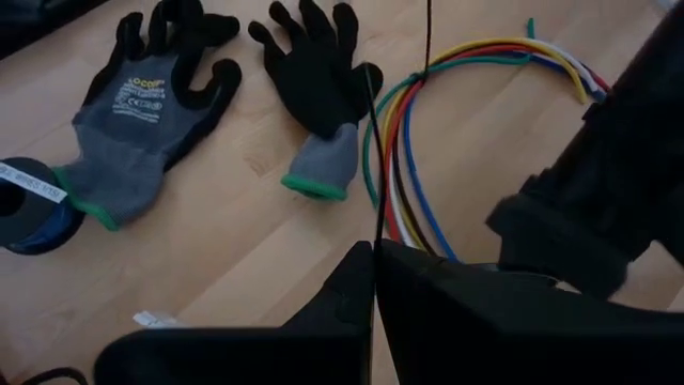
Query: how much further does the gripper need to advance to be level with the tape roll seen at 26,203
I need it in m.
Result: 0.131m
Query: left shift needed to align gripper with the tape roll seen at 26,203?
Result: yep
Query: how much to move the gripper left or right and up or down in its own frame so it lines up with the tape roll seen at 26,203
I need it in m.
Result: 0.239m to the left and 0.034m down
